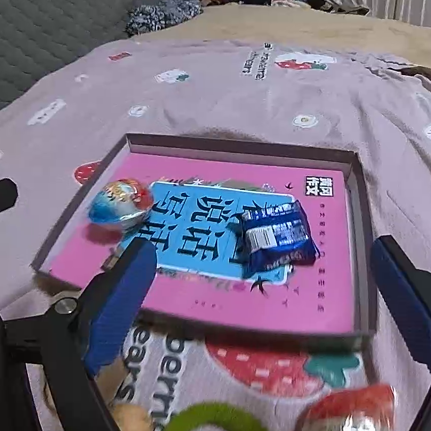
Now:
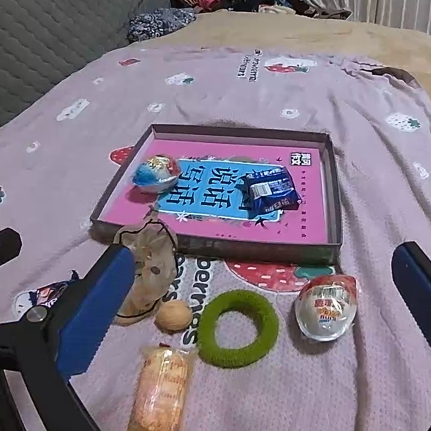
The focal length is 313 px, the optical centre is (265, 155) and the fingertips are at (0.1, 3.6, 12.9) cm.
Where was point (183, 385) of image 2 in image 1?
out of view
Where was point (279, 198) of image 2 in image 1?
[287, 251]
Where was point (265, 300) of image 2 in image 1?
[258, 414]
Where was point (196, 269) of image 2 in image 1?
[163, 352]
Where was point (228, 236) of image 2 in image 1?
[211, 306]
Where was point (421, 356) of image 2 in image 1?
out of view
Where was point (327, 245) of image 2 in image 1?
[356, 335]
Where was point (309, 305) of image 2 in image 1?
out of view
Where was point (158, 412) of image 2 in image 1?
out of view
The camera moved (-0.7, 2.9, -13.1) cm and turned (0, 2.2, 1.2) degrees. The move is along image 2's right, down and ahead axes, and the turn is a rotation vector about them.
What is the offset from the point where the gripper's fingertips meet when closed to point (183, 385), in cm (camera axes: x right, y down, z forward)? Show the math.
Match in image 1: out of view, so can't triangulate
Depth by eye ≈ 19.1 cm
Right of the camera ≈ -6.4 cm
Down from the camera ≈ 18.1 cm
From the fingertips = (right, down, depth) − fingertips = (-6.4, 18.1, 19.1) − (0.1, 3.6, 12.9) = (-6.5, 14.5, 6.2) cm
If I closed now, would that point be between the fingertips? no
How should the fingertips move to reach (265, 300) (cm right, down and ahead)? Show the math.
Match in image 1: (258, 414)
Lens distortion: too large to triangulate
Depth by eye ≈ 26.8 cm
Right of the camera ≈ 0.0 cm
Down from the camera ≈ 13.5 cm
From the fingertips = (right, down, depth) − fingertips = (0.0, 13.5, 26.8) − (0.1, 3.6, 12.9) = (-0.1, 9.9, 13.9) cm
If I closed now, would that point be between the fingertips? no
